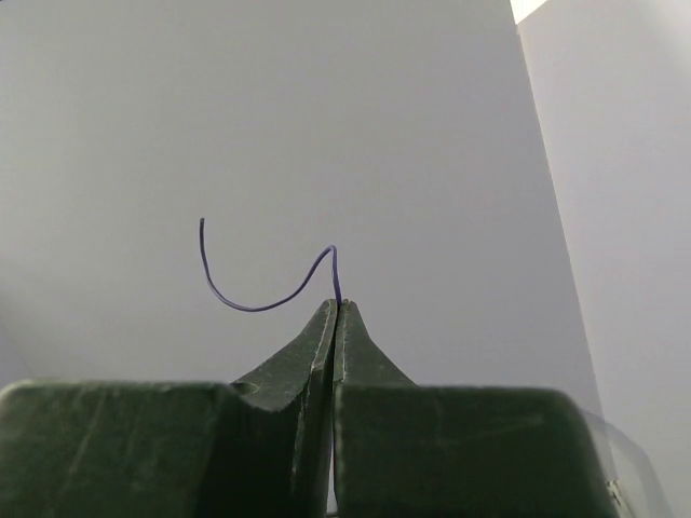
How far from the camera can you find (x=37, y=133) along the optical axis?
787 millimetres

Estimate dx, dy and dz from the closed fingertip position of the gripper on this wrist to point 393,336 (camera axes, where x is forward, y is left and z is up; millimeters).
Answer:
(677, -82, -135)

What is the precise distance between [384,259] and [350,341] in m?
0.679

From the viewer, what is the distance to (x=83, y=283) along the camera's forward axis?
2.889 feet

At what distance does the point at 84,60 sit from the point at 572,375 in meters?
1.054

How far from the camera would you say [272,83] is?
2.306 ft

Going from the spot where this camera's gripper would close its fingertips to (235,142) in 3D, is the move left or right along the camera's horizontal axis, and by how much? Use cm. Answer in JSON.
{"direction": "left", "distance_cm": 20.2}

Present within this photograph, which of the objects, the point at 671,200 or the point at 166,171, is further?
the point at 166,171

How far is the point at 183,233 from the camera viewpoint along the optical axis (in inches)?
32.04

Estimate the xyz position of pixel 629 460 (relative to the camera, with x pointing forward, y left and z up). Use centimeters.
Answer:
(74.1, -48.8, -35.9)

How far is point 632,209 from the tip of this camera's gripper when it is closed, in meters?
0.531

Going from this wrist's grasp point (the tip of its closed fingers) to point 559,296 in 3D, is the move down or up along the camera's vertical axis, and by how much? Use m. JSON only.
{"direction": "down", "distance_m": 0.052}

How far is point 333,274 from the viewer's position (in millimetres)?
791

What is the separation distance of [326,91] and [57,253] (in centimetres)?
64.8

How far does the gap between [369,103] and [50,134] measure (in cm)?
60.0

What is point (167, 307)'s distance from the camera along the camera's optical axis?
86.9 centimetres

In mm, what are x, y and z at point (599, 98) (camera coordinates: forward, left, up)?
(541, -316, 204)

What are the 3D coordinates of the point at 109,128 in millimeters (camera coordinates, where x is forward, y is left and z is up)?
(765, 445, 233)

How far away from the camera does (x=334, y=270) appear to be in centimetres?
79.0

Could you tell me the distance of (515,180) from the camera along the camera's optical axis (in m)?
0.706

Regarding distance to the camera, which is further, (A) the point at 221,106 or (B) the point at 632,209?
(A) the point at 221,106

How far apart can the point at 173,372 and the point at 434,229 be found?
0.638 m

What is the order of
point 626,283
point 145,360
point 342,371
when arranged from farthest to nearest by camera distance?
point 145,360 → point 626,283 → point 342,371

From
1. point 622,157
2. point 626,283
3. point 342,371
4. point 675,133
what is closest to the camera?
point 342,371

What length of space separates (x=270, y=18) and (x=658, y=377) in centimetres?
76.9

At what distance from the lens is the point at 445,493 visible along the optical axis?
2.9 centimetres
